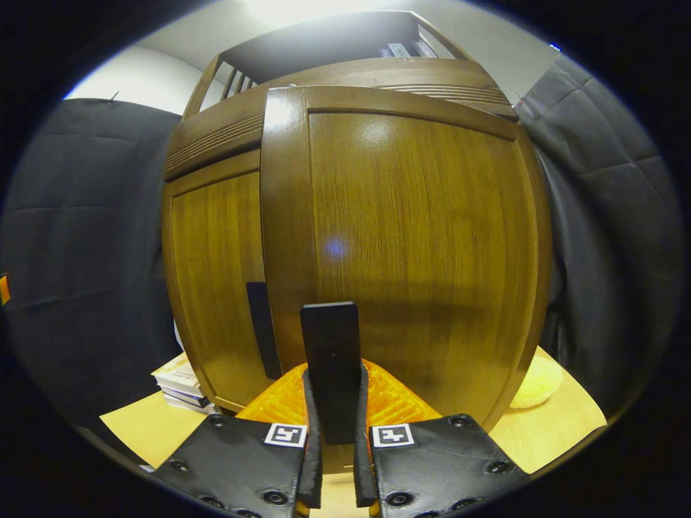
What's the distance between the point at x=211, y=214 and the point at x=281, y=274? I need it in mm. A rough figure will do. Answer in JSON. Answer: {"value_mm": 210}
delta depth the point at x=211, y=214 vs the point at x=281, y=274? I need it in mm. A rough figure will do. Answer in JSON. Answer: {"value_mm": 128}
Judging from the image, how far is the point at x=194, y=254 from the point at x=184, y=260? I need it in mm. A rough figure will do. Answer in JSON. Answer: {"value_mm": 32}
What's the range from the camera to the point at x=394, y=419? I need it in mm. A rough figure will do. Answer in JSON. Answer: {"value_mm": 69}
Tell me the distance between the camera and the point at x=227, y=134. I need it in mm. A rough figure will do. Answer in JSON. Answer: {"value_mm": 264}
